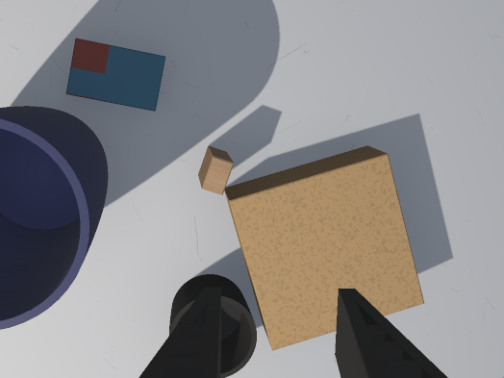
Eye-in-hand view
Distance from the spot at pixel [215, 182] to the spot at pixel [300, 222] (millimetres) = 61 millimetres
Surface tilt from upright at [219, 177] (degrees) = 90 deg
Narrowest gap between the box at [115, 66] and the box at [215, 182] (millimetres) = 42 millimetres
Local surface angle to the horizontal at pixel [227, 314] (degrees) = 0 deg
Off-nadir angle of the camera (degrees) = 13 deg
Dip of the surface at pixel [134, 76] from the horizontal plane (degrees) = 0 deg
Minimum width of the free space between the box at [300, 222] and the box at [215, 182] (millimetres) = 7 millimetres
